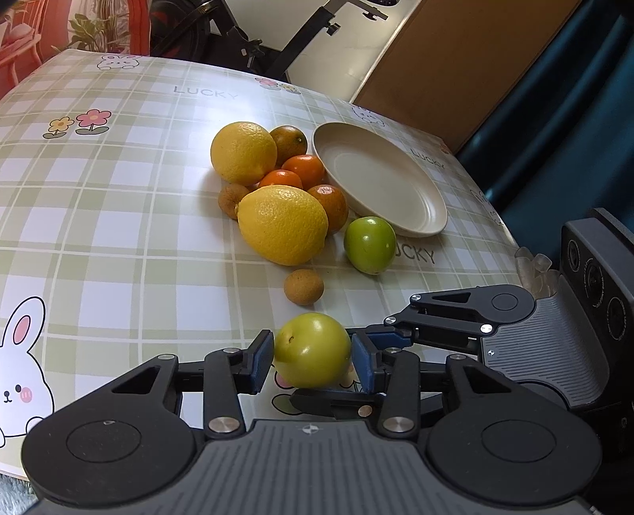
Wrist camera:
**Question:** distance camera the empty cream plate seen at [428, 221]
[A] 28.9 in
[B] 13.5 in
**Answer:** B

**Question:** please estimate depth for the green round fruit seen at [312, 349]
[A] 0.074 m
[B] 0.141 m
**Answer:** B

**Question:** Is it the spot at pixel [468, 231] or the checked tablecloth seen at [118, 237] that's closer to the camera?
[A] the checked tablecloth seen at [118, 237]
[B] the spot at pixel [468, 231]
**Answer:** A

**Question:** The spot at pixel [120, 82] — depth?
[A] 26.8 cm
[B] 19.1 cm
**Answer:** A

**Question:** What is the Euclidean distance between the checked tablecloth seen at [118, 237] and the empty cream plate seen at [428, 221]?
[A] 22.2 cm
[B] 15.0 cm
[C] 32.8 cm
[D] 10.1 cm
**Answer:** C

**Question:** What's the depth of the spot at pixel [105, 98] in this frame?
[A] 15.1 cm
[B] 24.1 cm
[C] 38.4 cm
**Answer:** B

